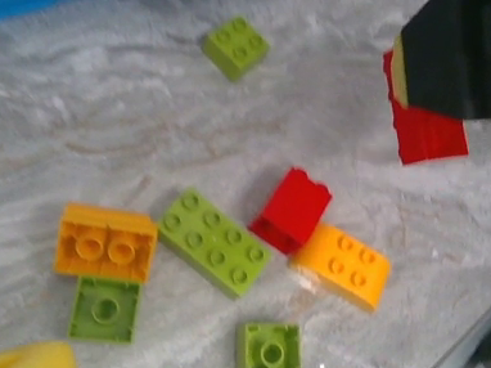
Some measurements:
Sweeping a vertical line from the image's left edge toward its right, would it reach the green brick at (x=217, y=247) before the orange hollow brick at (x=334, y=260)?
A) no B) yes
B
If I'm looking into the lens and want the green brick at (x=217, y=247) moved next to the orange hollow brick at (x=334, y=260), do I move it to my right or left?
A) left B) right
A
